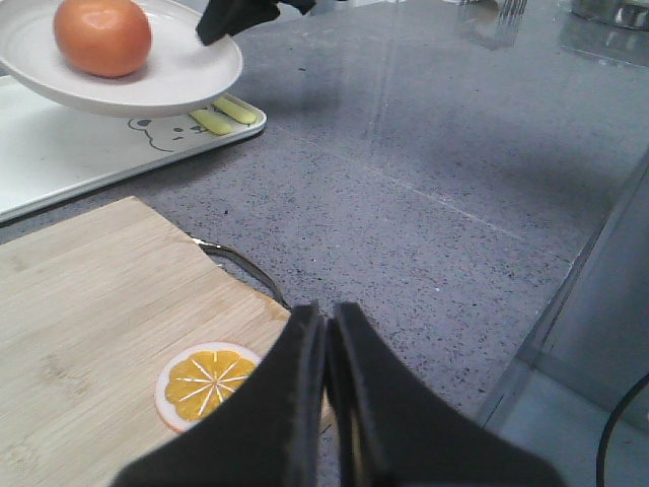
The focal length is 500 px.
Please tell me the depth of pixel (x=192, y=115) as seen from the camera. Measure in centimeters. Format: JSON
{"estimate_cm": 54.9}

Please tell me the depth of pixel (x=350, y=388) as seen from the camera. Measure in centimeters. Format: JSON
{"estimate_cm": 8.9}

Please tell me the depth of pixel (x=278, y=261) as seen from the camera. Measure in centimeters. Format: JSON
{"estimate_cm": 37.0}

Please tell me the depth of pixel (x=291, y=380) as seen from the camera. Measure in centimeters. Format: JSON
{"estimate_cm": 8.3}

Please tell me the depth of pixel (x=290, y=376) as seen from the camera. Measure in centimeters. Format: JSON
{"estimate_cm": 8.5}

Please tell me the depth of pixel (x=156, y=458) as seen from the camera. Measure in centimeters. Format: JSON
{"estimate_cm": 6.1}

